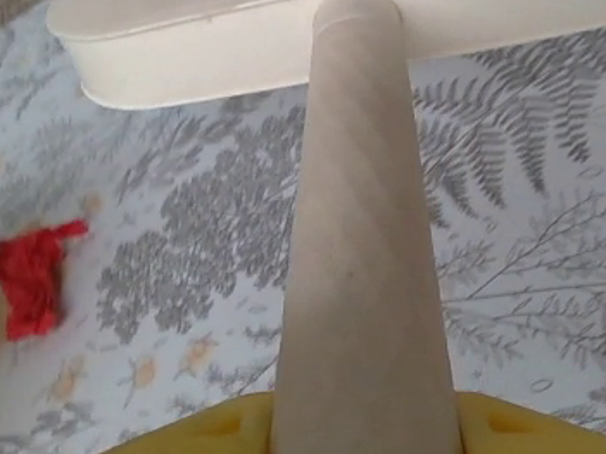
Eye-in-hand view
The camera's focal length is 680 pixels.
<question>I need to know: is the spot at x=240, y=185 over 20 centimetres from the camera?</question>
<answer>yep</answer>
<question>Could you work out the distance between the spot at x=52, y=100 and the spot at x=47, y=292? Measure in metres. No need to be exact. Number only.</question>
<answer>0.16</answer>
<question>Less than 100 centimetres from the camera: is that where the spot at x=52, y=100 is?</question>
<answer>yep</answer>
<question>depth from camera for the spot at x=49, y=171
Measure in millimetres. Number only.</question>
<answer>431</answer>
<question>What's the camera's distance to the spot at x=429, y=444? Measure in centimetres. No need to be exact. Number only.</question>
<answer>7</answer>
